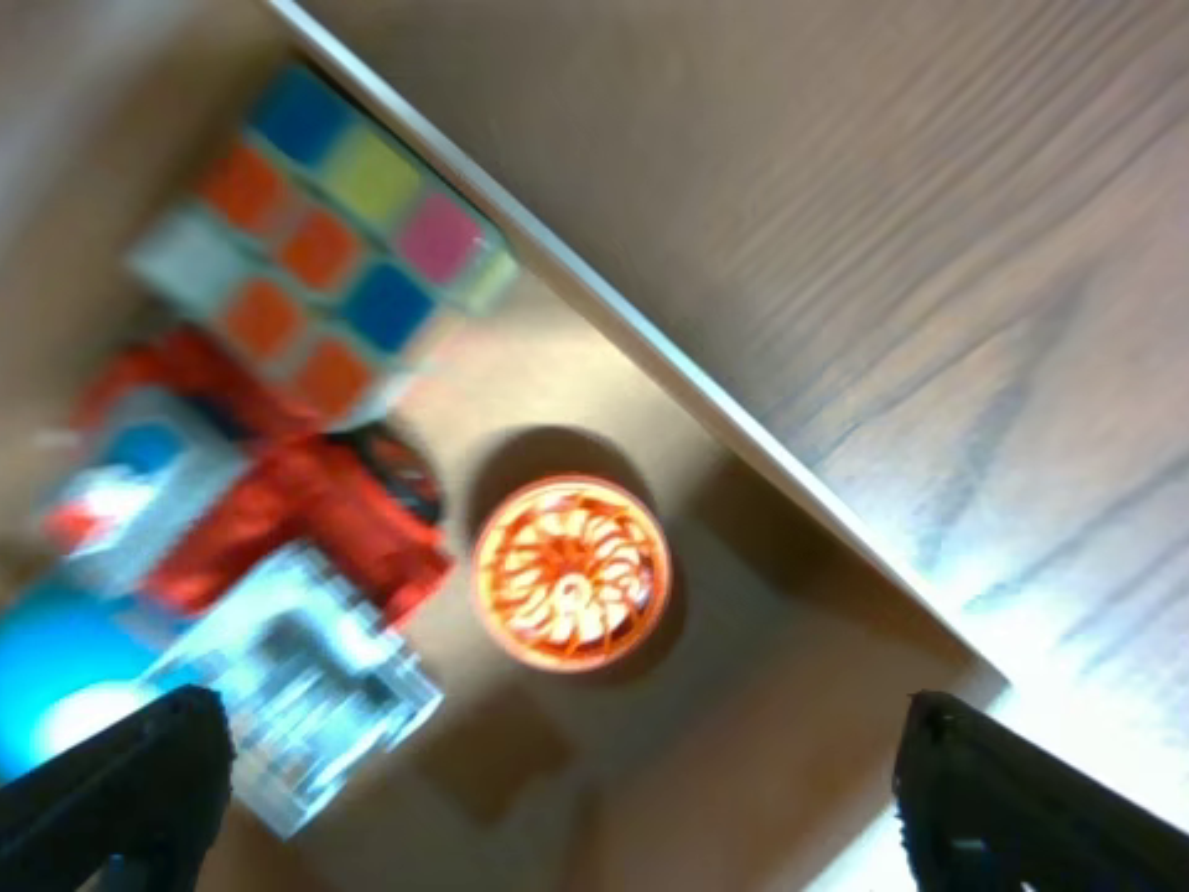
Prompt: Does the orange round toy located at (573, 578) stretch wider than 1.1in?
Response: Yes.

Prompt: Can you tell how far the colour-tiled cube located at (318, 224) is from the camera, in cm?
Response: 16.6cm.

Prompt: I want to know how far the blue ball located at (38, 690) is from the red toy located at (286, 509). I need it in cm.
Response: 7.4cm.

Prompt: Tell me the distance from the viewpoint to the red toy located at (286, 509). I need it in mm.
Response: 171mm.

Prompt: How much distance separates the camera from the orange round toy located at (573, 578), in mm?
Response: 213mm.

